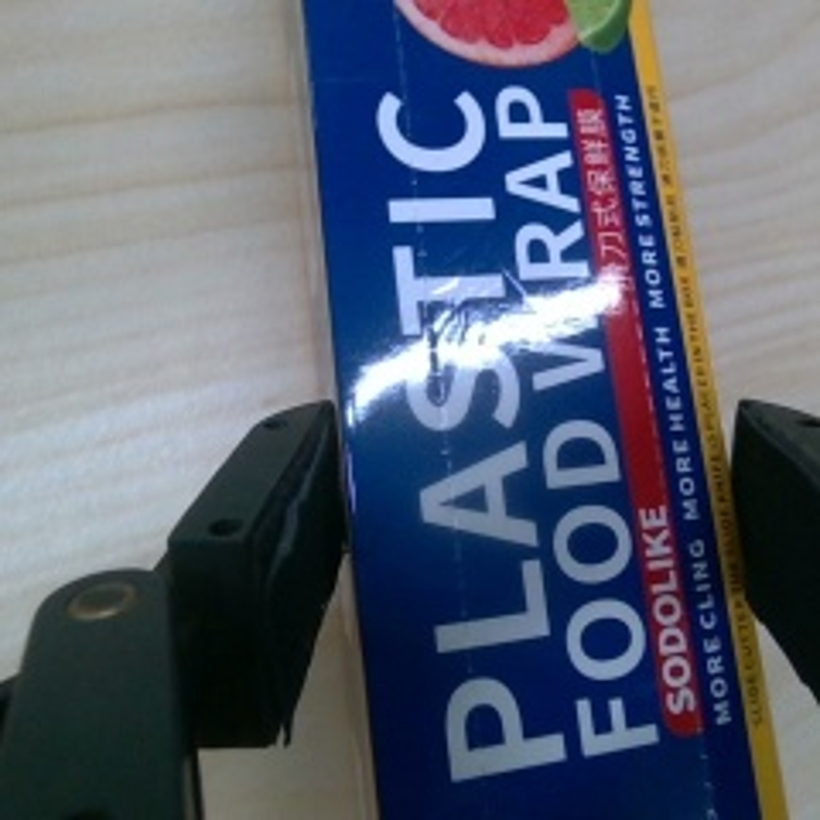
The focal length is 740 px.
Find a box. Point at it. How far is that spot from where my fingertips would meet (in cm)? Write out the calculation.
Where the fingertips would meet: pixel (528, 459), depth ~ 11.4 cm
Box: pixel (558, 630), depth ~ 8.5 cm
Forward = object depth - fingertip depth = 8.5 - 11.4 = -2.9 cm
Right of the fingertips ~ 0.1 cm
Down from the fingertips ~ 1.8 cm
Total distance = sqrt(forward**2 + right**2 + down**2) = sqrt((-2.9)**2 + 0.1**2 + 1.8**2) = 3.4 cm
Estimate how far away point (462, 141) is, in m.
0.097
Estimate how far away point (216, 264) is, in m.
0.138
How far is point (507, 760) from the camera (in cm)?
8.1
